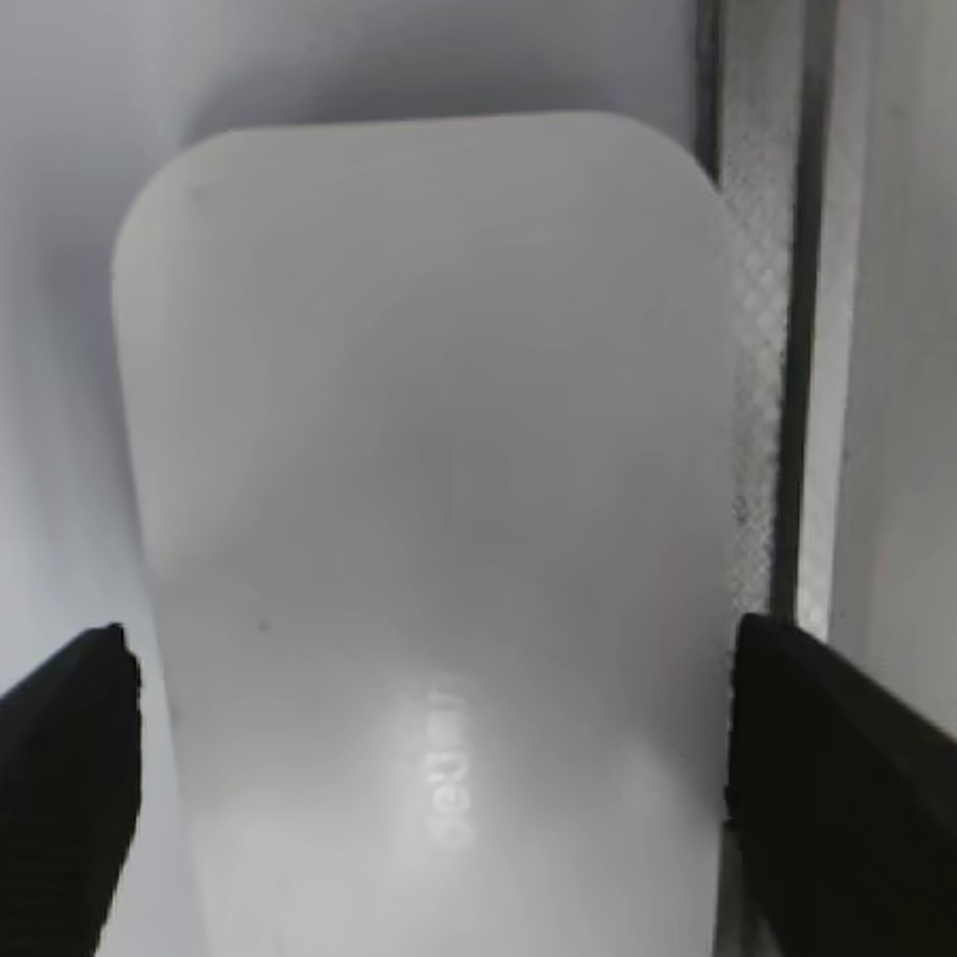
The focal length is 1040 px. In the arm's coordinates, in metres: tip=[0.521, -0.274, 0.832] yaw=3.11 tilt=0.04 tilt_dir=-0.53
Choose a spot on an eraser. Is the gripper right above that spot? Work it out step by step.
Eraser: pixel (437, 511)
Spot straight below the gripper: (430, 691)
Error right in the image ≈ 0.001 m
Error up in the image ≈ 0.023 m
Image right, in the arm's axes = (cos(yaw), sin(yaw)) = (cos(3.11), sin(3.11)) = (-1.000, 0.032)
Image up, in the arm's axes = (-sin(yaw), cos(yaw)) = (-0.032, -1.000)
Move = error right * image right + error up * image up = 0.001 * (-1.000, 0.032) + 0.023 * (-0.032, -1.000) = (-0.002, -0.023) m
Target = tip + move = (0.521, -0.274) + (-0.002, -0.023) = (0.519, -0.297) m
Length of the move = sqrt((-0.002)^2 + (-0.023)^2) = 0.023 m
Lined up (within 0.02 m)? 0.023 >= 0.02, so no
